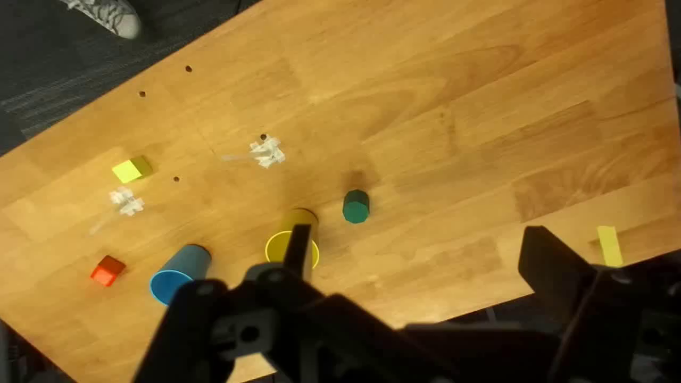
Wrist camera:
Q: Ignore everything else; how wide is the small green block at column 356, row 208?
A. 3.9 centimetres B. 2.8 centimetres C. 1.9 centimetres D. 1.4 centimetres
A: A. 3.9 centimetres
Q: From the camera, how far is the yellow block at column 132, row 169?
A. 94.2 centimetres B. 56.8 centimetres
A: B. 56.8 centimetres
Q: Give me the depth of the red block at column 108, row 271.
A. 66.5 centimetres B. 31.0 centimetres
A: A. 66.5 centimetres
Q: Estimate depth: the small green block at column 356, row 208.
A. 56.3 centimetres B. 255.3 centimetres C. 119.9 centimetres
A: A. 56.3 centimetres
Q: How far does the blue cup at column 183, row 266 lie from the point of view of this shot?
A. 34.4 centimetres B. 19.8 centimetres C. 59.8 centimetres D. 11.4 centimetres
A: C. 59.8 centimetres
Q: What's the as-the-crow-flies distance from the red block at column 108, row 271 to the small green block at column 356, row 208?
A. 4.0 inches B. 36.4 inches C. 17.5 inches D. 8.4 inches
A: C. 17.5 inches
